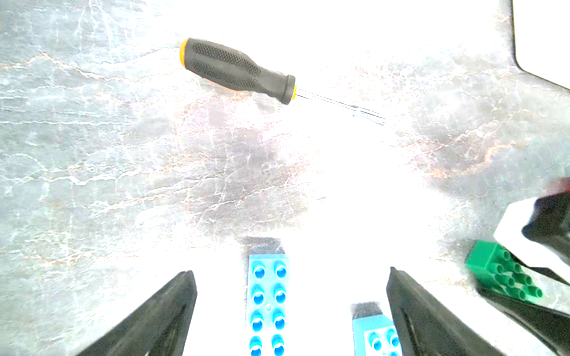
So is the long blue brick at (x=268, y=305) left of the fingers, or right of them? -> left
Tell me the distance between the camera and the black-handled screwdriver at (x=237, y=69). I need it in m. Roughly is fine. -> 0.16
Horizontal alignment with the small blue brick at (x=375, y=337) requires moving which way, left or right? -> right
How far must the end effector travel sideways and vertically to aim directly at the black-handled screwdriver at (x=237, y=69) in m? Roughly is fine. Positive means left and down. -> (+0.04, -0.09)
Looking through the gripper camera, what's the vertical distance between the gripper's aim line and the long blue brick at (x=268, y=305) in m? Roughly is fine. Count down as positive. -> +0.06
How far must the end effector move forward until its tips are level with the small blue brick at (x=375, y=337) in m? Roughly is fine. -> 0.02
